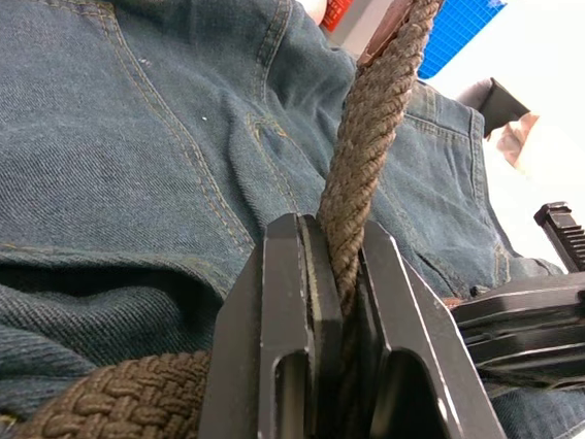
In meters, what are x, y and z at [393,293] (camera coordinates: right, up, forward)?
(0.016, -0.011, 0.063)

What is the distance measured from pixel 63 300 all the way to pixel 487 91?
96.4 cm

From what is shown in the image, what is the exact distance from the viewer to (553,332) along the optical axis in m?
0.118

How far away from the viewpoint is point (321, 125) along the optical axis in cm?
26.0

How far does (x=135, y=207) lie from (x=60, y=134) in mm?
34

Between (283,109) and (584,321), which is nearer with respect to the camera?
(584,321)

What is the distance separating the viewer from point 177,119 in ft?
0.561

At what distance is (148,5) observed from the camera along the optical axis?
0.716ft

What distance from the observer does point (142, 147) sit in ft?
0.480

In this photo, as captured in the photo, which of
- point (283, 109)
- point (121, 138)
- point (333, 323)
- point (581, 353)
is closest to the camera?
point (333, 323)

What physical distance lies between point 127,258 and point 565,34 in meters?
1.034

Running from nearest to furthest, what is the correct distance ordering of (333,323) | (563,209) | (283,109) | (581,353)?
(333,323)
(581,353)
(563,209)
(283,109)

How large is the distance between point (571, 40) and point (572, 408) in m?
0.949

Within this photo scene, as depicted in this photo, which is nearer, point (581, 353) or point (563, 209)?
point (581, 353)

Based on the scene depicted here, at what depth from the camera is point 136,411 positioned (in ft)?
0.212

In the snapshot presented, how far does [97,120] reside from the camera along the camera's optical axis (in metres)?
0.144

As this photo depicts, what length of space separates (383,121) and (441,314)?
0.033 m

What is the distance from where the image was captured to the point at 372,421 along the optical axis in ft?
0.197

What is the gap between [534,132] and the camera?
2.868 ft

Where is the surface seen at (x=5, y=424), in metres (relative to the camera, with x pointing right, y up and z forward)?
(-0.048, -0.034, 0.067)

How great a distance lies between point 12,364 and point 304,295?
0.178 feet

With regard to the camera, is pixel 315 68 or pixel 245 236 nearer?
pixel 245 236

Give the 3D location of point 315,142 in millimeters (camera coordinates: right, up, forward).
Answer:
(13, 46, 241)
